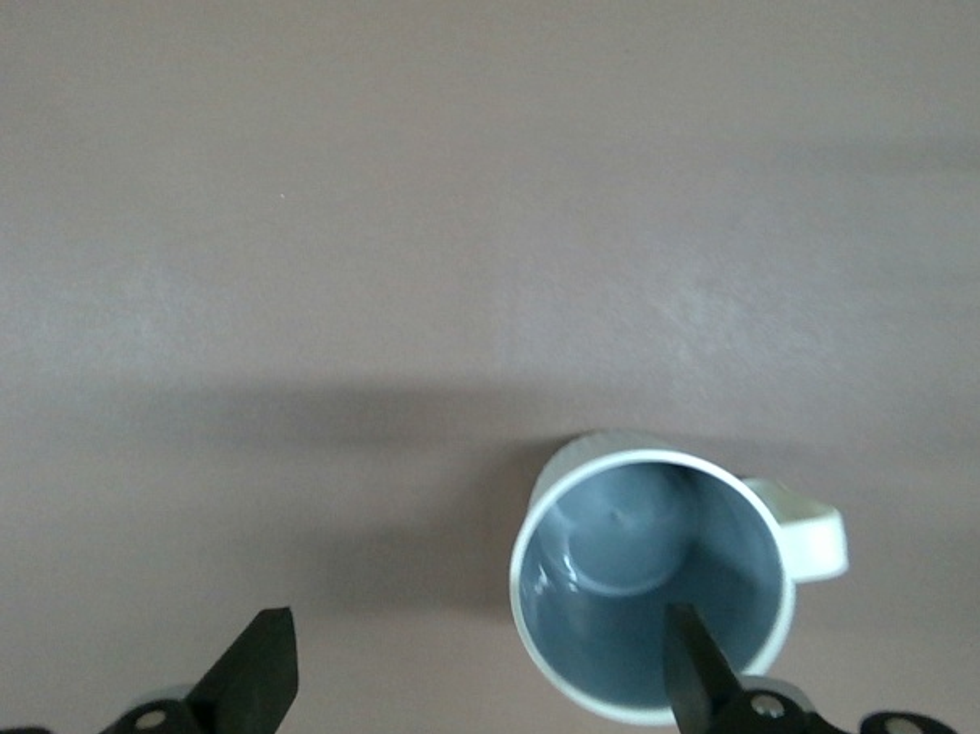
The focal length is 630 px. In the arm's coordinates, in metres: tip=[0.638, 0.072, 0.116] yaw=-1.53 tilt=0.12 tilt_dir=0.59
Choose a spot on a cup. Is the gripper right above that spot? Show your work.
Cup: pixel (655, 579)
Where the gripper would land: (510, 520)
Gap right in the image ~ 0.063 m
Gap up in the image ~ -0.026 m
Image right, in the arm's axes = (cos(yaw), sin(yaw)) = (cos(-1.53), sin(-1.53)) = (0.041, -0.999)
Image up, in the arm's axes = (-sin(yaw), cos(yaw)) = (0.999, 0.041)
Move = gap right * image right + gap up * image up = 0.063 * (0.041, -0.999) + (-0.026) * (0.999, 0.041) = (-0.023, -0.064) m
New position = tip + move = (0.638, 0.072) + (-0.023, -0.064) = (0.615, 0.008) m
Length of the move = sqrt((-0.023)**2 + (-0.064)**2) = 0.068 m
Lined up (within 0.02 m)? 0.068 >= 0.02, so no
